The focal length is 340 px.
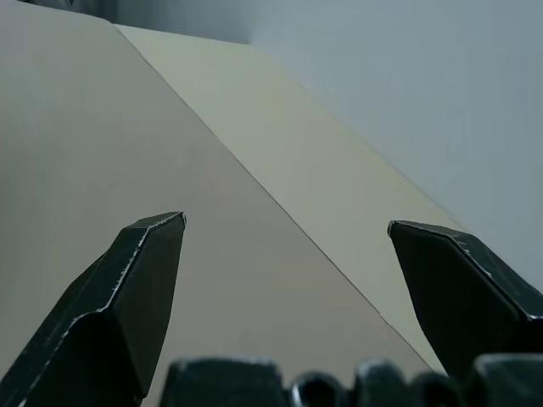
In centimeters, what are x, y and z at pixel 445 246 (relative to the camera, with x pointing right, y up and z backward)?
(3.9, -1.0, -7.4)

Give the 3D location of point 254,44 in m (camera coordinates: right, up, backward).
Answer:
(-0.034, 0.431, -0.907)

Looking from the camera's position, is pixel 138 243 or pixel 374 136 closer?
pixel 138 243

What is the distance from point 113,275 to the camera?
0.062 meters

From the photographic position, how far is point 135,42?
647mm

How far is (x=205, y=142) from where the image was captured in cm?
49.4

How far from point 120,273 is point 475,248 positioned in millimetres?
72

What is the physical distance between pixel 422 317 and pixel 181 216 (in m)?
0.072

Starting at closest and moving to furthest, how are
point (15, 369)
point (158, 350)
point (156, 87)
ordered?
1. point (15, 369)
2. point (158, 350)
3. point (156, 87)

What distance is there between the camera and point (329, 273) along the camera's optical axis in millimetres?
389

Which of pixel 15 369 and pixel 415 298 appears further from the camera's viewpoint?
pixel 415 298

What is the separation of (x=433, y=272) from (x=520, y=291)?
1.9 cm

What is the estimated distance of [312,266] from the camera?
15.15 inches

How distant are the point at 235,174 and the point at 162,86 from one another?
24.9cm

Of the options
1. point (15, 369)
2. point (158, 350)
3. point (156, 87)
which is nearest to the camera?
point (15, 369)

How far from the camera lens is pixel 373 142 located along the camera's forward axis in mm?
754

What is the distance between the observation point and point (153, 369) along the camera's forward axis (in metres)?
0.072

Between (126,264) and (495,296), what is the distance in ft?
0.227

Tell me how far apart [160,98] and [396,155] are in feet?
1.616

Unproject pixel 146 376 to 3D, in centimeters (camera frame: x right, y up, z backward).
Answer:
(-2.5, -3.5, -6.8)

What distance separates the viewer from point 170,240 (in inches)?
3.40

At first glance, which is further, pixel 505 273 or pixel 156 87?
pixel 156 87

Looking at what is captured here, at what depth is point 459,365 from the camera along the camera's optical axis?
7.0cm
